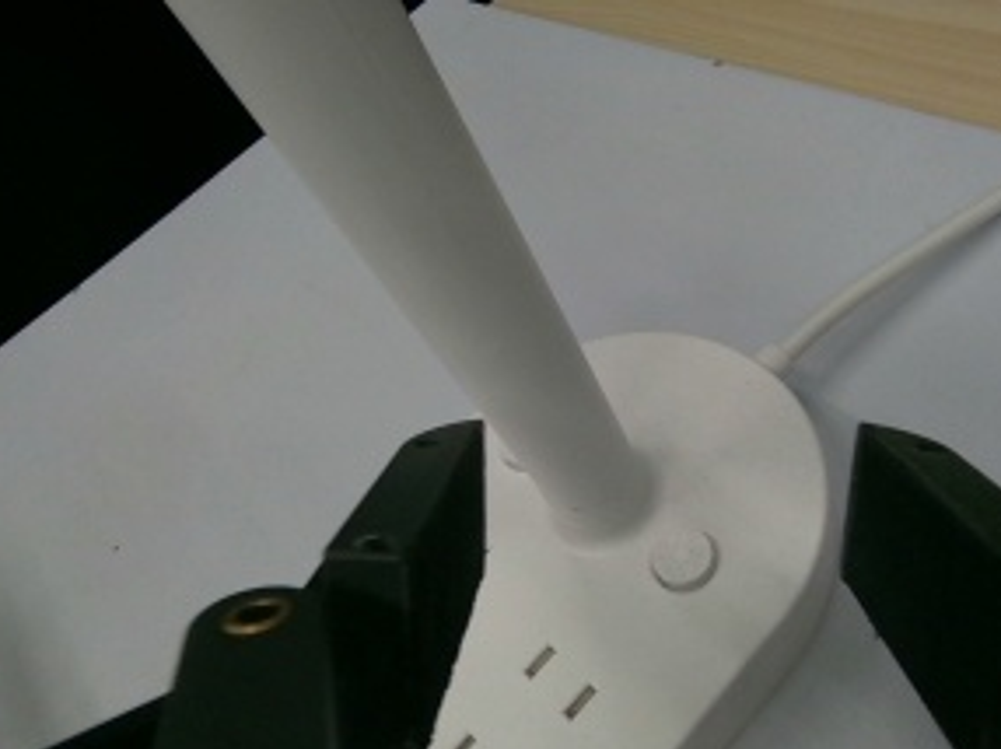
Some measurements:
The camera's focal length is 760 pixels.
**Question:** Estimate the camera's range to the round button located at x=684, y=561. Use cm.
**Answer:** Roughly 16.3 cm.

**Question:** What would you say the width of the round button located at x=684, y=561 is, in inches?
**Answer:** Roughly 0.6 in.

